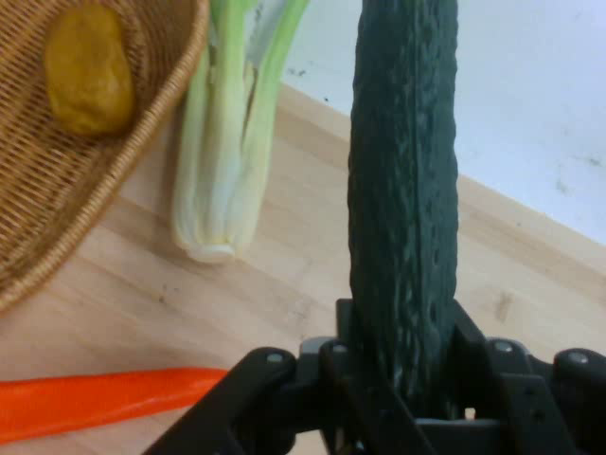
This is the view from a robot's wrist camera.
Q1. What's the depth of the yellow potato at (89, 71) in this frame? Answer in a sentence.
A1. It's roughly 35.2 cm from the lens.

Q2. What's the depth of the cucumber at (403, 190) in this frame? Answer in a sentence.
A2. It's roughly 14.7 cm from the lens.

Q3. What's the depth of the celery at (232, 161) in this frame? Answer in a sentence.
A3. It's roughly 36.2 cm from the lens.

